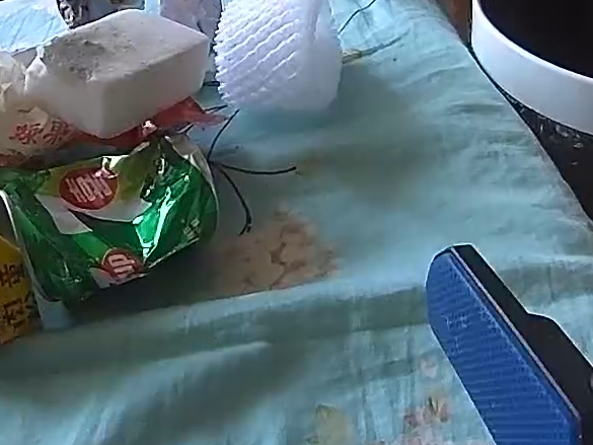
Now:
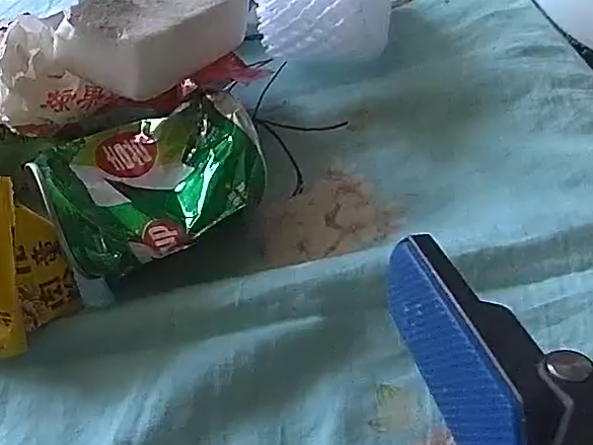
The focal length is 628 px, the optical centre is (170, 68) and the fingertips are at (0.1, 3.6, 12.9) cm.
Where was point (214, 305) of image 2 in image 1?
[166, 330]
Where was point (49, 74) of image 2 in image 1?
[18, 108]
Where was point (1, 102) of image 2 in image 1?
out of view
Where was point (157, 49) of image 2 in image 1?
[122, 91]
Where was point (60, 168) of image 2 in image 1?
[26, 197]
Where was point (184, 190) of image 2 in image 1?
[142, 223]
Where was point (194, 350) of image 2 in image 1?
[147, 370]
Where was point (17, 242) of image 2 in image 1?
out of view
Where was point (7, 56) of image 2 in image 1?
out of view
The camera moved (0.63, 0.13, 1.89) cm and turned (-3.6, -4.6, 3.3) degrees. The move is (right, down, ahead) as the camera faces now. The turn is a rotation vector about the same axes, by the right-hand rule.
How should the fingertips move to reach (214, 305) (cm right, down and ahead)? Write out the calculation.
Same point in image 1: (166, 330)
Lens distortion: too large to triangulate
Depth by eye ≈ 20.3 cm
Right of the camera ≈ 1.5 cm
Down from the camera ≈ 8.1 cm
From the fingertips = (right, down, depth) − fingertips = (1.5, 8.1, 20.3) − (0.1, 3.6, 12.9) = (1.4, 4.5, 7.4) cm
Between the fingers? no
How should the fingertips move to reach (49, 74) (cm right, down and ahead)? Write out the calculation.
Same point in image 1: (18, 108)
Lens distortion: small
Corrected for the turn = (18, 108) rotated by (3.6, 4.6, -3.3) degrees = (72, 75)
Parallax in x = 72 − 49 = 23 px
Pixels from centre = 72 − 170 = -98 px
Depth = (focal length × move right − pixels from centre × move ahead) ÷ parallax = (628 × 0.63 − (-98) × 1.89) ÷ 23 = (395.64 − (-185.22)) ÷ 23 = 580.86 ÷ 23 = 25.3 cm
Right of the camera = (x − centre x) × depth ÷ focal length = (49 − 170) × 25.3 ÷ 628 = -4.9 cm
Down from the camera = (y − centre y) × depth ÷ focal length = (74 − 68) × 25.3 ÷ 628 = 0.2 cm
From the fingertips = (right, down, depth) − fingertips = (-4.9, 0.2, 25.3) − (0.1, 3.6, 12.9) = (-5.0, -3.4, 12.4) cm
Between the fingers? no
